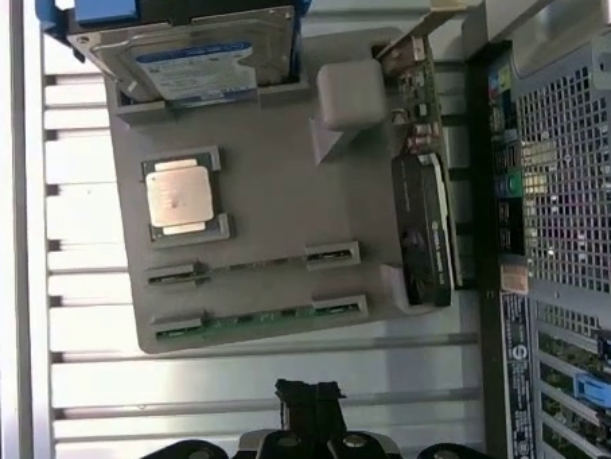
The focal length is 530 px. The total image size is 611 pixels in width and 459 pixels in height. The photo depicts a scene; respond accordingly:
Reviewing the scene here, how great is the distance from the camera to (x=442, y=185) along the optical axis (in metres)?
0.307

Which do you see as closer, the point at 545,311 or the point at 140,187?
the point at 545,311

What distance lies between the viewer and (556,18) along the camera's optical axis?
11.26 inches

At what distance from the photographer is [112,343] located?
37.5cm

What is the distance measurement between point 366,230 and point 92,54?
0.703 feet

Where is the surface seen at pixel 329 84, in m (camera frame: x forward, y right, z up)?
(0.240, 0.011, 0.066)

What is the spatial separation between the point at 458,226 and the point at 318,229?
102 millimetres

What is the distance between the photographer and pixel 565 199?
0.948ft

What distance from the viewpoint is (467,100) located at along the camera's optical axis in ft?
1.244

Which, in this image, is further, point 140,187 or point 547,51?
point 140,187

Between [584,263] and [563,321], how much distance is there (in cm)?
4.4

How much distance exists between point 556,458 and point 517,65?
9.82 inches

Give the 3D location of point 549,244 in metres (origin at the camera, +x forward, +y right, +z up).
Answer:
(0.308, 0.139, -0.008)

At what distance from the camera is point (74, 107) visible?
0.373m

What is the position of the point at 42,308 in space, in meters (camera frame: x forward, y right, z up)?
(0.372, -0.188, -0.057)

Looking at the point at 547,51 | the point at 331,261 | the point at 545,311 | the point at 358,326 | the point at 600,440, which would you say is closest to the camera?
the point at 600,440

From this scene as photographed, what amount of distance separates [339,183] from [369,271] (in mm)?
65

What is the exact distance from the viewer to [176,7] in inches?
8.84

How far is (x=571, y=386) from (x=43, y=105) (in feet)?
1.283

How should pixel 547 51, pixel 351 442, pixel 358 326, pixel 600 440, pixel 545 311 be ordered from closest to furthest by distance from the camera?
1. pixel 351 442
2. pixel 600 440
3. pixel 547 51
4. pixel 545 311
5. pixel 358 326

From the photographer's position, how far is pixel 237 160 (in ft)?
1.220

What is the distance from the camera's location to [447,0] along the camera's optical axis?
26.2 cm

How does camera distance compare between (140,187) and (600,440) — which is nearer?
(600,440)
